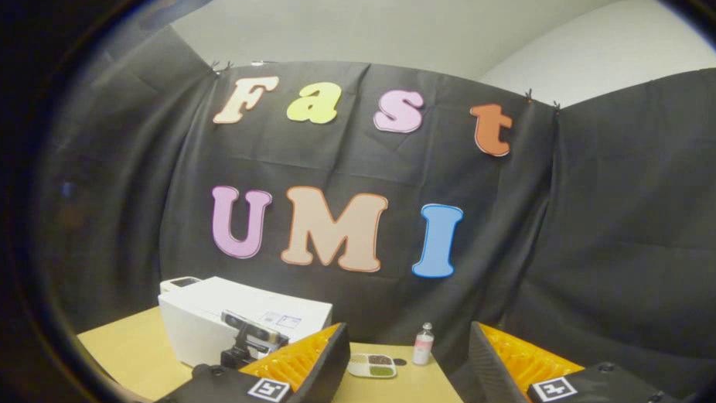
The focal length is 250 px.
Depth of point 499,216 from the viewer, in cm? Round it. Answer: Approx. 86 cm.
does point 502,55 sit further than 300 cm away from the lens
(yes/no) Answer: No.
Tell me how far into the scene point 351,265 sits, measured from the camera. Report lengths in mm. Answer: Approx. 903 mm.
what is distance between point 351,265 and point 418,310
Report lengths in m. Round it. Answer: Approx. 0.34 m.
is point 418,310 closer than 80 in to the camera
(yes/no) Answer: Yes.
